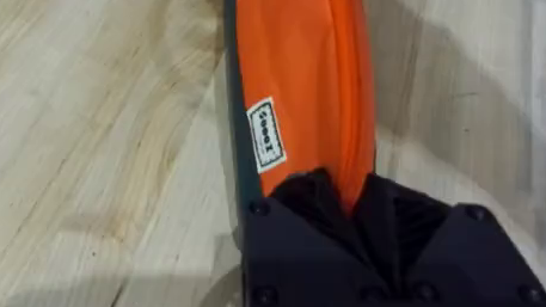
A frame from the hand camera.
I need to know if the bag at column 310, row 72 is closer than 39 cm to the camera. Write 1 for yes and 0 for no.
1
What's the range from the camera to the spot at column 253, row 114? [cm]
About 21.3 cm
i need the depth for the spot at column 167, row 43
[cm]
About 30.4 cm
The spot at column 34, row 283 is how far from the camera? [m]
About 0.221 m
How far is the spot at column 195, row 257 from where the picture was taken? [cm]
About 24.4 cm
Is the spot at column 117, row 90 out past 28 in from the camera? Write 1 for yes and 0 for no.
0
